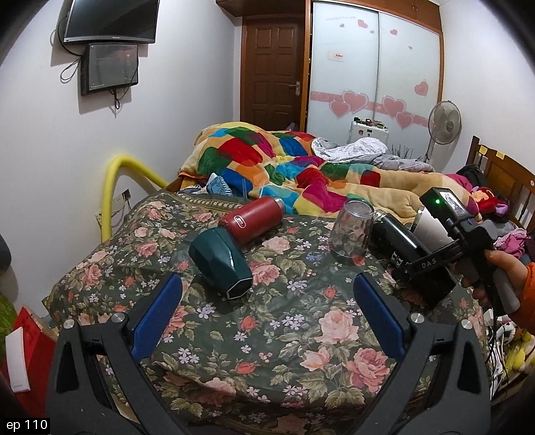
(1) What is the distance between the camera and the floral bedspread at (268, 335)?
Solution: 23.0 centimeters
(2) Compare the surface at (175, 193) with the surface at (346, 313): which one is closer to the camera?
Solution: The surface at (346, 313)
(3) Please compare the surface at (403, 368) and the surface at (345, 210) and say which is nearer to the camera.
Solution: The surface at (403, 368)
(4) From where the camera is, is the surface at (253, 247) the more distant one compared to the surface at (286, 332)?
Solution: Yes
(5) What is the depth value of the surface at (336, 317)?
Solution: 24.6 centimeters
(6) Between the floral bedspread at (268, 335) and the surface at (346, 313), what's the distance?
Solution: 11.3 centimeters
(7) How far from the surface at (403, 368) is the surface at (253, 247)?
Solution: 32.9 centimeters
